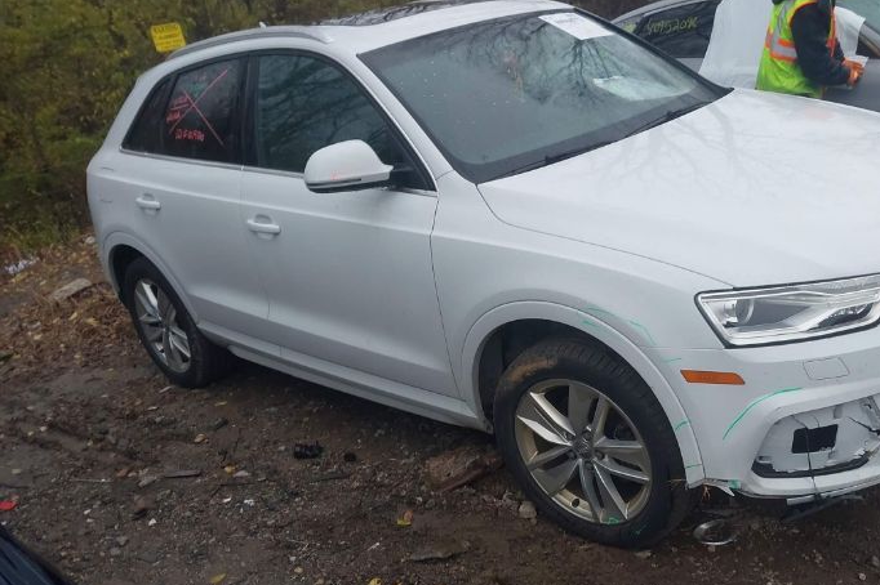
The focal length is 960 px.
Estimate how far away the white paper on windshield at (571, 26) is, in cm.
431.2
